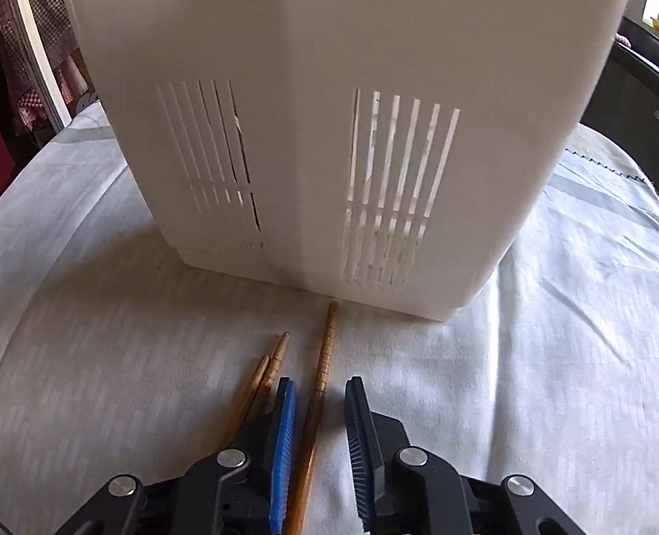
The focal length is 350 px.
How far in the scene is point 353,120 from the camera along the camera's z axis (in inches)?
3.08

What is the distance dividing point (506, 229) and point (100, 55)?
0.126 metres

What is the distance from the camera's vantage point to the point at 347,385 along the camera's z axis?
11.7 centimetres

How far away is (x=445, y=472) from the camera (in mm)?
67

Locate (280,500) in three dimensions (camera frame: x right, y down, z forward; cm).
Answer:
(-1.0, 5.0, 6.4)

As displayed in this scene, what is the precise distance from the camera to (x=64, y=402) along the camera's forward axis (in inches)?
4.56

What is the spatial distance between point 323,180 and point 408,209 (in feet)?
0.081

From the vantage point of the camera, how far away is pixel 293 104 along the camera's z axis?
0.256 ft

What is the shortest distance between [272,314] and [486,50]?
0.402ft

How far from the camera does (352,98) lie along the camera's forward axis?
0.074 meters

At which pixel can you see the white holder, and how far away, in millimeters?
(318, 101), 76 millimeters

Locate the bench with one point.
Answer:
[576, 387]

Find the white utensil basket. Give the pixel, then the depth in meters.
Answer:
[347, 101], 0.074 meters

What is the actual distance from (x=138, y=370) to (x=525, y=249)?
19.9 cm

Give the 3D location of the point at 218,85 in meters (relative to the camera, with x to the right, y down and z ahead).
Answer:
(-0.027, -0.046, 0.077)

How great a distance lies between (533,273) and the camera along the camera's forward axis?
16.2 cm

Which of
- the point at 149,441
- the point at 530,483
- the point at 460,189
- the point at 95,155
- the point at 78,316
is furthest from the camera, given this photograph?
the point at 95,155

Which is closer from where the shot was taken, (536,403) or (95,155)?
(536,403)

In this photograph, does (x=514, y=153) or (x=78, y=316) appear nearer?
(x=514, y=153)

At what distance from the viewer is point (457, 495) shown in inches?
2.33
